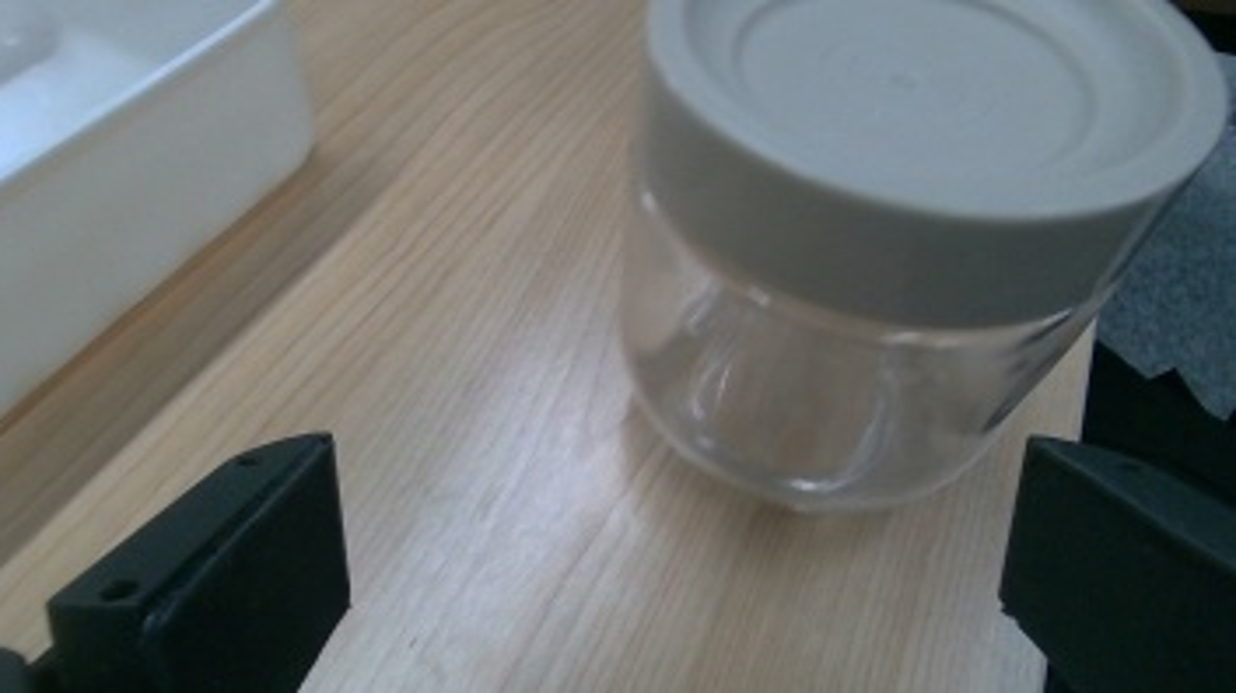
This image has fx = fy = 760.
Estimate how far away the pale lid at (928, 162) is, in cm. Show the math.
Real span ≈ 7.0 cm
Edges: (646, 162), (1199, 162)
Apparent span = 1199 - 646 = 553 px
Depth = focal length * real span / apparent span = 760 * 7.0 / 553 = 9.6 cm
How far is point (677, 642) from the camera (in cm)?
14.7
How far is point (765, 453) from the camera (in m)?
0.15
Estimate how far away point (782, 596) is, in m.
0.15
